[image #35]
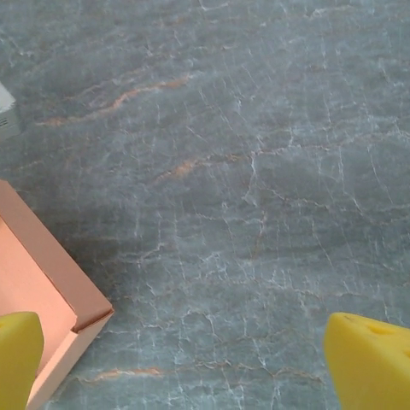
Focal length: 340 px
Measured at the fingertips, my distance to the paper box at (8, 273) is 9.1 inches.
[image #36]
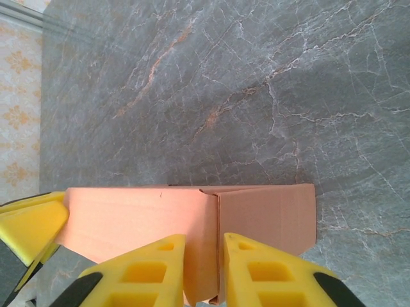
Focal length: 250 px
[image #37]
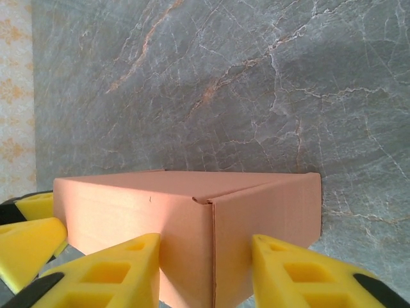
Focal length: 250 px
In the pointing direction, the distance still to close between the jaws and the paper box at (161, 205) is 0.3 inches.
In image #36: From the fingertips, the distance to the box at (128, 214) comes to 2.1 inches.
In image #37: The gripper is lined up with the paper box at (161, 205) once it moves 0.7 inches left and 0.5 inches up.
